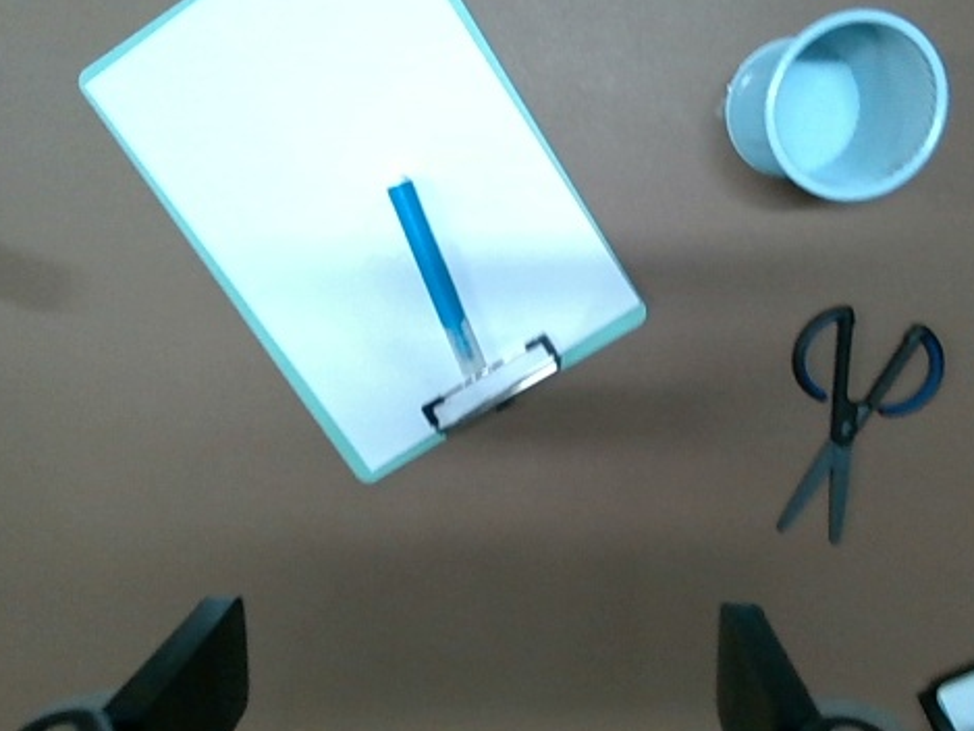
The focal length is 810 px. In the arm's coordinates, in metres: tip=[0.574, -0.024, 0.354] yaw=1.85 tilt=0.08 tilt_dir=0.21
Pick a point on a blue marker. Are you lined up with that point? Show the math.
Blue marker: pixel (406, 202)
Where the gripper would land: (523, 314)
Error right in the picture ~ -0.069 m
Error up in the picture ~ 0.073 m
Picture right, in the arm's axes = (cos(yaw), sin(yaw)) = (cos(1.85), sin(1.85)) = (-0.276, 0.961)
Picture up, in the arm's axes = (-sin(yaw), cos(yaw)) = (-0.961, -0.276)
Move = error right * picture right + error up * picture up = -0.069 * (-0.276, 0.961) + 0.073 * (-0.961, -0.276) = (-0.051, -0.086) m
Goal = tip + move = (0.574, -0.024) + (-0.051, -0.086) = (0.523, -0.110) m
Distance to move = sqrt((-0.051)**2 + (-0.086)**2) = 0.100 m
Lined up (within 0.02 m)? 0.100 >= 0.02, so no
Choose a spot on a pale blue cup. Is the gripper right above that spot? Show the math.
Pale blue cup: pixel (835, 109)
Where the gripper would land: (523, 314)
Error right in the picture ~ 0.190 m
Error up in the picture ~ 0.126 m
Picture right, in the arm's axes = (cos(yaw), sin(yaw)) = (cos(1.85), sin(1.85)) = (-0.276, 0.961)
Picture up, in the arm's axes = (-sin(yaw), cos(yaw)) = (-0.961, -0.276)
Move = error right * picture right + error up * picture up = 0.190 * (-0.276, 0.961) + 0.126 * (-0.961, -0.276) = (-0.174, 0.148) m
Goal = tip + move = (0.574, -0.024) + (-0.174, 0.148) = (0.400, 0.124) m
Distance to move = sqrt((-0.174)**2 + 0.148**2) = 0.228 m
Lined up (within 0.02 m)? 0.228 >= 0.02, so no
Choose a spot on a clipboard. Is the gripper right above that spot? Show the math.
Clipboard: pixel (327, 73)
Where the gripper would land: (523, 314)
Error right in the picture ~ -0.116 m
Error up in the picture ~ 0.149 m
Picture right, in the arm's axes = (cos(yaw), sin(yaw)) = (cos(1.85), sin(1.85)) = (-0.276, 0.961)
Picture up, in the arm's axes = (-sin(yaw), cos(yaw)) = (-0.961, -0.276)
Move = error right * picture right + error up * picture up = -0.116 * (-0.276, 0.961) + 0.149 * (-0.961, -0.276) = (-0.111, -0.153) m
Goal = tip + move = (0.574, -0.024) + (-0.111, -0.153) = (0.463, -0.177) m
Distance to move = sqrt((-0.111)**2 + (-0.153)**2) = 0.189 m
Lined up (within 0.02 m)? 0.189 >= 0.02, so no
